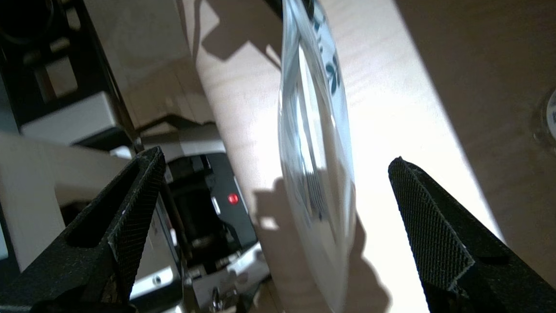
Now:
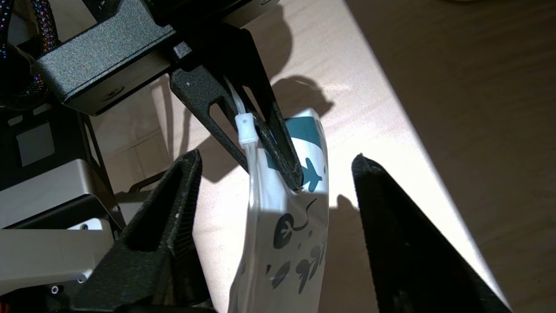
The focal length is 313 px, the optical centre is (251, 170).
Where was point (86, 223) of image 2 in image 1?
[115, 152]
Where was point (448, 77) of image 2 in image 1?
[451, 10]
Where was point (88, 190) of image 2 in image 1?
[115, 123]
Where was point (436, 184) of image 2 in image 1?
[435, 101]
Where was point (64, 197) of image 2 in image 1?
[93, 128]
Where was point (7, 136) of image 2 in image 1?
[27, 73]
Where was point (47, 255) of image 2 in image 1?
[98, 171]
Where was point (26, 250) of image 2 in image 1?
[85, 165]
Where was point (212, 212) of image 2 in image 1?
[247, 129]
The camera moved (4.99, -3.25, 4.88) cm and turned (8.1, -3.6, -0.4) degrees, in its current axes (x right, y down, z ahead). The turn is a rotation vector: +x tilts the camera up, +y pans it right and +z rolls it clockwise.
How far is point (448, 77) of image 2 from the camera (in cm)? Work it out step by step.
Match in image 1: (451, 10)
Lens distortion: small
Corrected for the turn = (451, 10) rotated by (-8.1, 3.6, 0.4) degrees = (468, 58)
Shift in x = 468 - 448 = 20 px
Pixels from centre = 468 - 251 = 217 px
Depth = (focal length × move right - pixels from centre × move ahead) / shift = (313 × 4.99 - 217 × 4.88) / 20 = (1561.87 - 1058.96) / 20 = 502.91 / 20 = 25.1 cm
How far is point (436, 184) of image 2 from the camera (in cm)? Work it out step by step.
Match in image 1: (435, 101)
Lens distortion: small
Corrected for the turn = (435, 101) rotated by (-8.1, 3.6, 0.4) degrees = (459, 146)
Shift in y = 146 - 184 = -38 px
Pixels from centre = 146 - 170 = -24 px
Depth = (focal length × move down - pixels from centre × move ahead) / shift = (313 × (-3.25) - (-24) × 4.88) / (-38) = (-1017.25 - (-117.12)) / (-38) = -900.13 / (-38) = 23.7 cm
